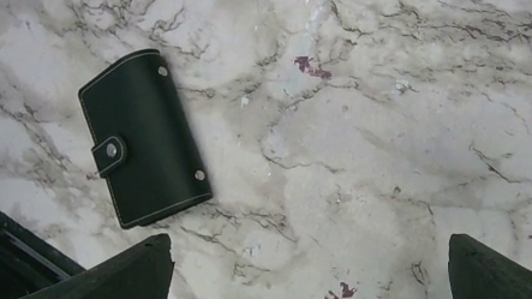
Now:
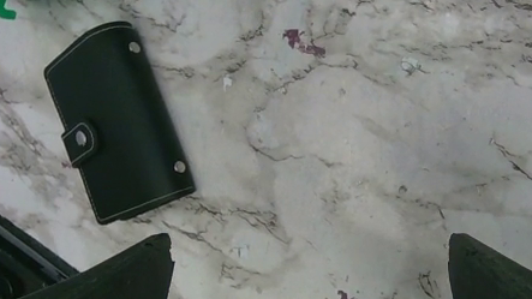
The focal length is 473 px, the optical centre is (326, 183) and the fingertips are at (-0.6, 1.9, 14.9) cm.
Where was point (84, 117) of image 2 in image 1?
[115, 131]
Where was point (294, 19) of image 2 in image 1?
[305, 48]
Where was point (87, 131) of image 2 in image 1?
[117, 143]
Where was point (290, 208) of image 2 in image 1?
[298, 210]
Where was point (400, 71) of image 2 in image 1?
[394, 90]
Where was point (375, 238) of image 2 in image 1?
[373, 234]
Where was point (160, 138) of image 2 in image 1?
[182, 150]
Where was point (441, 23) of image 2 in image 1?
[428, 51]
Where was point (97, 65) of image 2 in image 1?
[128, 86]
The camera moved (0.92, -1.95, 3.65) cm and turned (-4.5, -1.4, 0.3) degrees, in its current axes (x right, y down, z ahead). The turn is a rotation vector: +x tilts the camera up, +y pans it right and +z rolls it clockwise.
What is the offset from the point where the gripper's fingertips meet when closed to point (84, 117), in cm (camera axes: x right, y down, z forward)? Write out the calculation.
In image 1: (115, 131)
Lens distortion: small
With the camera's turn undone = (115, 131) rotated by (4.5, 1.4, -0.3) degrees = (126, 95)
Disparity in x = 126 - 84 = 42 px
Pixels from centre = 126 - 326 = -200 px
Depth = (focal length * move right - pixels from centre * move ahead) / disparity = (473 * 0.92 - (-200) * 3.65) / 42 = (435.16 - (-730)) / 42 = 1165.16 / 42 = 27.7 cm
Right of the camera ~ -14.4 cm
Down from the camera ~ -3.9 cm
From the fingertips = (right, down, depth) - fingertips = (-14.4, -3.9, 27.7) - (-0.6, 1.9, 14.9) = (-13.8, -5.8, 12.8) cm
Between the fingers? no
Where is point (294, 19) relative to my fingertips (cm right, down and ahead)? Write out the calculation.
In image 1: (305, 48)
Lens distortion: small
With the camera's turn undone = (305, 48) rotated by (4.5, 1.4, -0.3) degrees = (315, 7)
Disparity in x = 315 - 294 = 21 px
Pixels from centre = 315 - 326 = -11 px
Depth = (focal length * move right - pixels from centre * move ahead) / disparity = (473 * 0.92 - (-11) * 3.65) / 21 = (435.16 - (-40.15)) / 21 = 475.31 / 21 = 22.6 cm
Right of the camera = (x - centre x) * depth / focal length = (294 - 326) * 22.6 / 473 = -1.5 cm
Down from the camera = (y - centre y) * depth / focal length = (19 - 183) * 22.6 / 473 = -7.8 cm
From the fingertips = (right, down, depth) - fingertips = (-1.5, -7.8, 22.6) - (-0.6, 1.9, 14.9) = (-0.9, -9.7, 7.7) cm
Between the fingers? no
